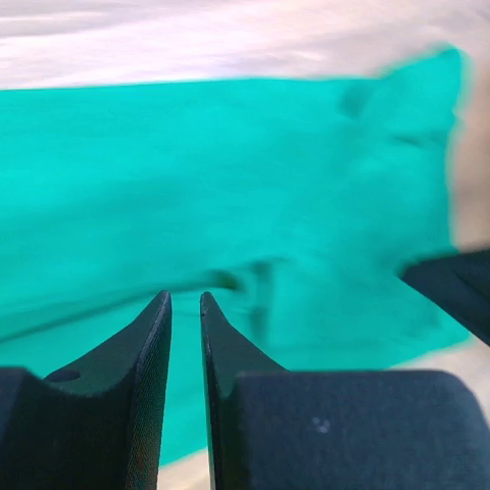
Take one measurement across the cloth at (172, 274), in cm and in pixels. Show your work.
True size ≈ 23.7 cm
Opposite edges: (155, 83), (188, 452)
Apparent size = √((188 - 155)² + (452 - 83)²) = 370 px
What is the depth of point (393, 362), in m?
0.331
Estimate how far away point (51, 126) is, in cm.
22.0
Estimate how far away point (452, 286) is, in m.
0.248
